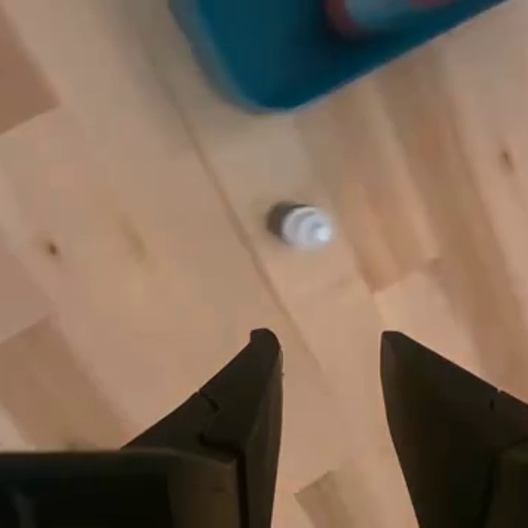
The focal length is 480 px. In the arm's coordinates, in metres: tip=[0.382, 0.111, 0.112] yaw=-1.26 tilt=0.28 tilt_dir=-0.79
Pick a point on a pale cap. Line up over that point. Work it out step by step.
Pale cap: at (302, 228)
Going straight down, the gripper lands at: (243, 248)
Offset right in the image ≈ 0.018 m
Offset up in the image ≈ 0.015 m
Image right, in the arm's axes = (cos(yaw), sin(yaw)) = (cos(-1.26), sin(-1.26)) = (0.306, -0.952)
Image up, in the arm's axes = (-sin(yaw), cos(yaw)) = (0.952, 0.306)
Move = offset right × image right + offset up × image up = 0.018 × (0.306, -0.952) + 0.015 × (0.952, 0.306) = (0.020, -0.013) m
Goal = tip + move = (0.382, 0.111) + (0.020, -0.013) = (0.402, 0.098) m
Length of the move = √(0.020² + (-0.013)²) = 0.024 m
Lined up before the move (within 0.02 m)? 0.024 ≥ 0.02, so no
